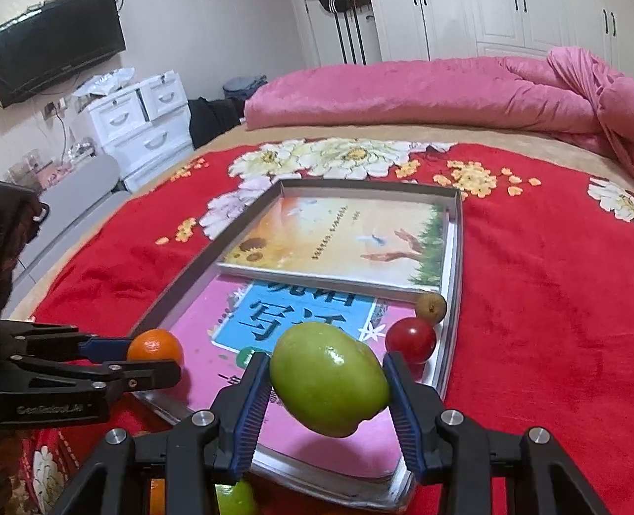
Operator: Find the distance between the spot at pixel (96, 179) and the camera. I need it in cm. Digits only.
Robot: 101.6
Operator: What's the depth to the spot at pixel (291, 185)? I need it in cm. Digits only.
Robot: 38.5
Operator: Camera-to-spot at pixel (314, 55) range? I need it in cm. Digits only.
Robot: 291.0
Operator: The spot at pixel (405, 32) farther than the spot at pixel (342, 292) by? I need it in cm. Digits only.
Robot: 166.3
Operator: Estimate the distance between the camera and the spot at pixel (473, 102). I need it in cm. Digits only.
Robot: 52.4
